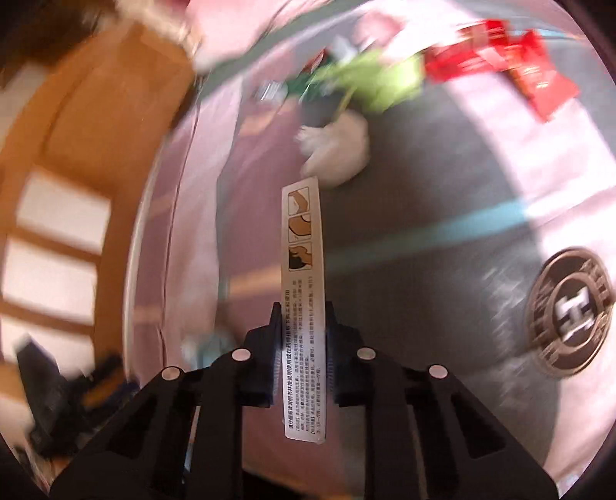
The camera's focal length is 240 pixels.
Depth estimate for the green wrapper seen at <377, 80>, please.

Looks like 14.3 cm.

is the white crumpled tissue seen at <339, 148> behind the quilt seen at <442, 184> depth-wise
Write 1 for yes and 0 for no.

1

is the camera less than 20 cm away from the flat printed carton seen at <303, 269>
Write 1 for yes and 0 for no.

1

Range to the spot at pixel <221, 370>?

6.9 cm, roughly.

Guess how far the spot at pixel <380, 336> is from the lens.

Around 13.2 cm.

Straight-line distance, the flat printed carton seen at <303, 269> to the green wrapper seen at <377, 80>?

I get 15.4 cm.

